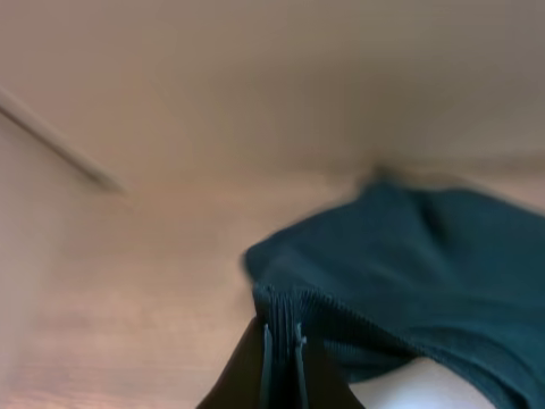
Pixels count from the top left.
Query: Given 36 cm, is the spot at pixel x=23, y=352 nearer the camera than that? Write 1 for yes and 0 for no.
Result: 0
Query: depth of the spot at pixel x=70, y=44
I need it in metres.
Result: 0.415 m
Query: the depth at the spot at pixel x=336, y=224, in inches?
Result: 23.6 in
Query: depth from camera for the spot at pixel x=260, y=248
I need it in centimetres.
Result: 61.8 cm
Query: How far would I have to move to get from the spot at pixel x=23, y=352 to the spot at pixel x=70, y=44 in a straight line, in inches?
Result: 19.9 in
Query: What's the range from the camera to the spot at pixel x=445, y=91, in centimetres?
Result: 43.6 cm
